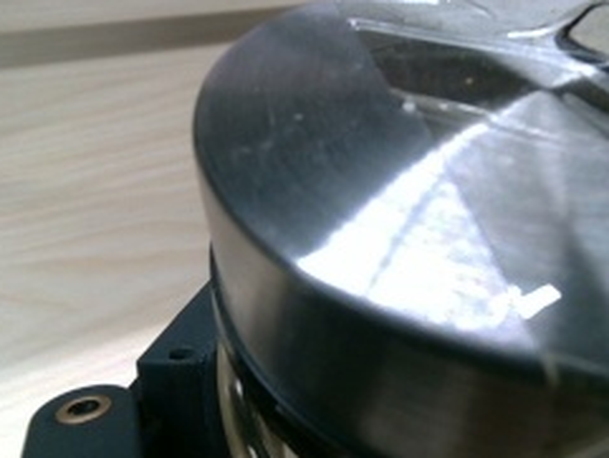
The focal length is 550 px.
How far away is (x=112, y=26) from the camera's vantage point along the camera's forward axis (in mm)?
390

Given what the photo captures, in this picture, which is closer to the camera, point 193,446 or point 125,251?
point 193,446

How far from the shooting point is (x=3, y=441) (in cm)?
17.9

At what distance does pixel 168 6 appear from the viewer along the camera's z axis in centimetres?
41.8

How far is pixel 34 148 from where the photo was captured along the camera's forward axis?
29.0cm

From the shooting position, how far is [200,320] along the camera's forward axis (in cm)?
9.3

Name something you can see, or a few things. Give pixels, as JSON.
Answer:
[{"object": "shiny metal lid", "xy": [519, 241]}]

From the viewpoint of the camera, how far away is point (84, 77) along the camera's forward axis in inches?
13.44

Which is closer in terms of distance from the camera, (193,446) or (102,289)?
(193,446)

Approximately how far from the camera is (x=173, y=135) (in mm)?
298

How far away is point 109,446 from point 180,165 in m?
0.220

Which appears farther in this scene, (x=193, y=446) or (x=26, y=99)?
(x=26, y=99)

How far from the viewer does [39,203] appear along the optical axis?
0.261 m

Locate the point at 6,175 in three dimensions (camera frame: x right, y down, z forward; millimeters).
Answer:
(-133, -23, 275)

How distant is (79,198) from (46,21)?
190 millimetres

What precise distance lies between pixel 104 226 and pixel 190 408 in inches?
7.23

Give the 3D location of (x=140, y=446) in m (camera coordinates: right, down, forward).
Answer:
(-0.020, 0.027, 0.070)

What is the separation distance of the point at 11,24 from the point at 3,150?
14.2 centimetres
